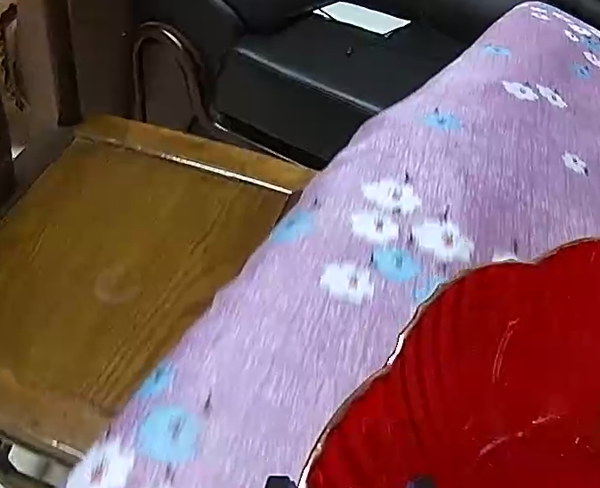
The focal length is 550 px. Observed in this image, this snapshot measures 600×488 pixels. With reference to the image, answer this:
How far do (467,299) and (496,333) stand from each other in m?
0.014

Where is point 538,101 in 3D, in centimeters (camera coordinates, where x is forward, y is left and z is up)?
(36.2, -16.7, 10.9)

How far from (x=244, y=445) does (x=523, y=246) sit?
0.167m

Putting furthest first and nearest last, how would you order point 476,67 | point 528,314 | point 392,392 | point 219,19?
point 219,19
point 476,67
point 528,314
point 392,392

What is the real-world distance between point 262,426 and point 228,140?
1.110 m

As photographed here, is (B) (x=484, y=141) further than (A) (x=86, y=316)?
No

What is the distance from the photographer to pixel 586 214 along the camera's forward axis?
28.7cm

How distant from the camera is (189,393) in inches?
6.86

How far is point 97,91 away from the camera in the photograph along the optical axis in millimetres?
1211

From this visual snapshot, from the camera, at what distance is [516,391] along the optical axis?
13.4cm

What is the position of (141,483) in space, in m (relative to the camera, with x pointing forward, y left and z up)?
(0.149, 0.050, -0.070)

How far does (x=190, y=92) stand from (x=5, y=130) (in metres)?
0.704

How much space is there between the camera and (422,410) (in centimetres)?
11.5

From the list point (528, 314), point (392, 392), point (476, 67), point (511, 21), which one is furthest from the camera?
point (511, 21)

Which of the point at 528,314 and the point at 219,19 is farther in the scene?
the point at 219,19

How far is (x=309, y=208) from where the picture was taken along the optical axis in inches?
9.76

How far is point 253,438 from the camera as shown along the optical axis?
6.51 inches

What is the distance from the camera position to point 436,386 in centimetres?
11.8

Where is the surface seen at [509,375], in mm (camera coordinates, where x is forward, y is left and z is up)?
(132, -55, -33)

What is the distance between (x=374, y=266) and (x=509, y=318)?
0.095 meters

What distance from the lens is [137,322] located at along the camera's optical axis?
510mm

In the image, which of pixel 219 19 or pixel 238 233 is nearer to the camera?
pixel 238 233

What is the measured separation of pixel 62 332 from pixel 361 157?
0.358m
